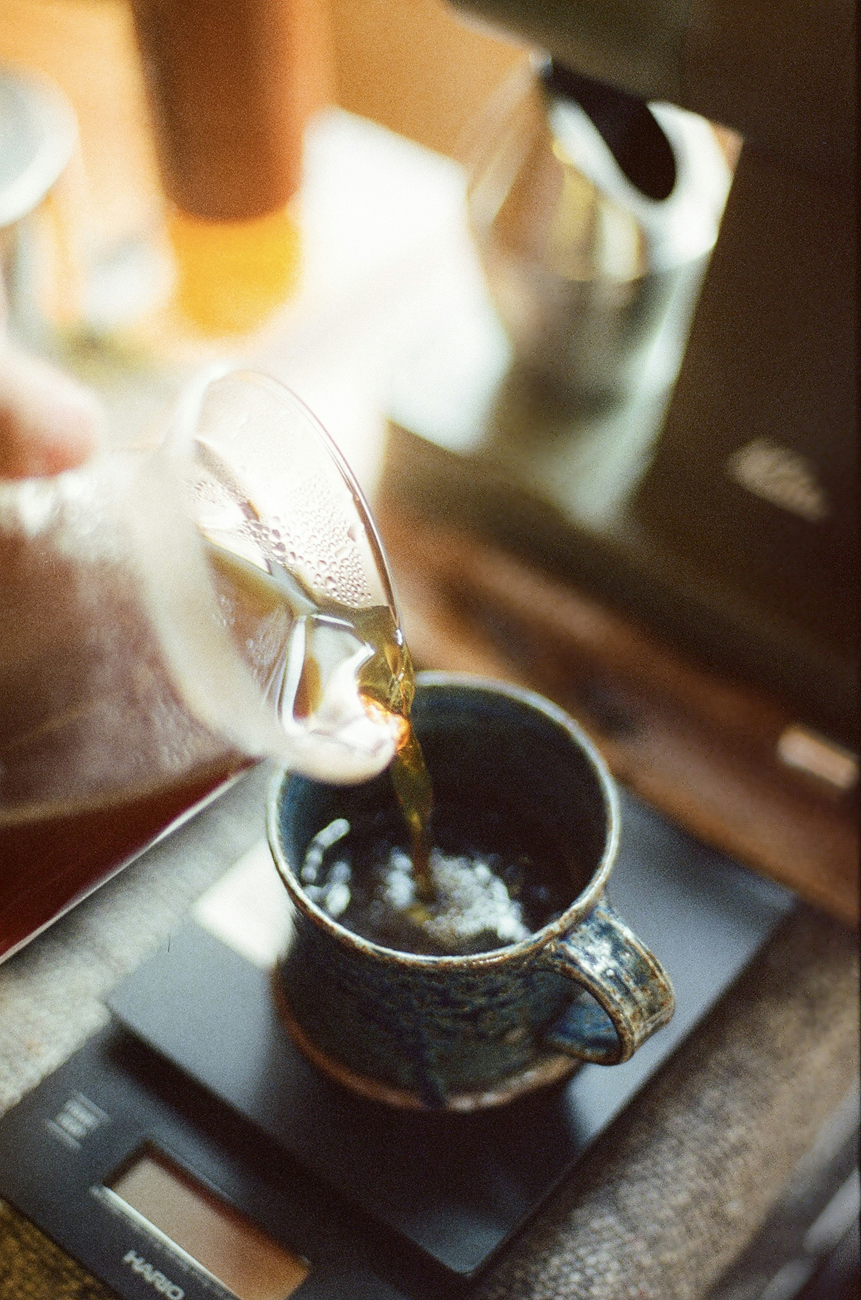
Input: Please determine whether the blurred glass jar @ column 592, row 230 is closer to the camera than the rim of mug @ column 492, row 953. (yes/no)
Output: No
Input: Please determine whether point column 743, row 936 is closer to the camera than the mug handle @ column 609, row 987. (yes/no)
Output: No
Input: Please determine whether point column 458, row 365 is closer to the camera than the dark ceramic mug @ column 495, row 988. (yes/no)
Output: No
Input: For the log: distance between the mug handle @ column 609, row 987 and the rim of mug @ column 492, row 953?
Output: 28 mm
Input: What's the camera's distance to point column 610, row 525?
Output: 593 mm
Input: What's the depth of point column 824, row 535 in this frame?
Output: 560 mm
